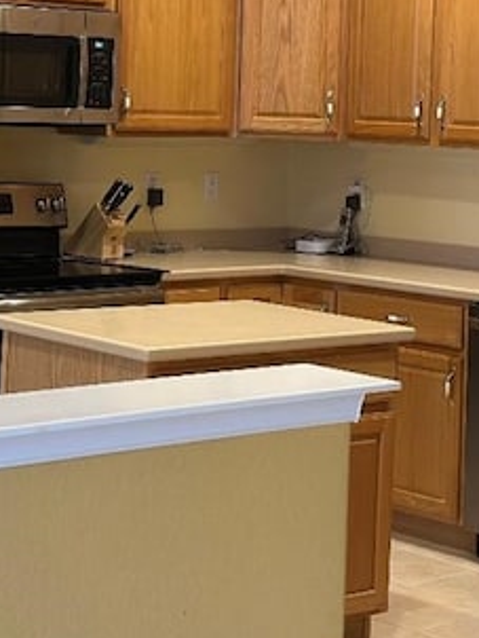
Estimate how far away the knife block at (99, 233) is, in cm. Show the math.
Opposite edges: (66, 242), (125, 241)
Physical size: about 21.6 cm
Apparent size = sqrt((125 - 66)^2 + (242 - 241)^2) = 59 px
Focal length: about 1590 px
Distance = focal length * physical size / apparent size = 1590 * 21.6 / 59 = 582.1 cm
